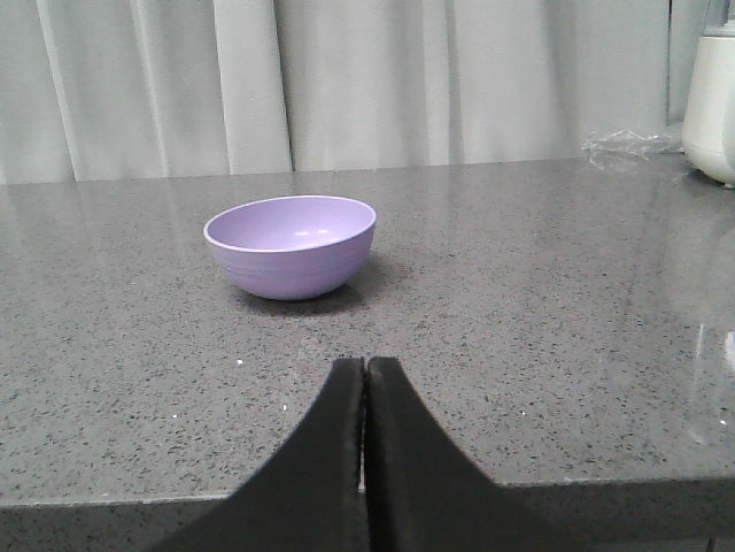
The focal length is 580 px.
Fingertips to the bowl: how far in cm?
27.8
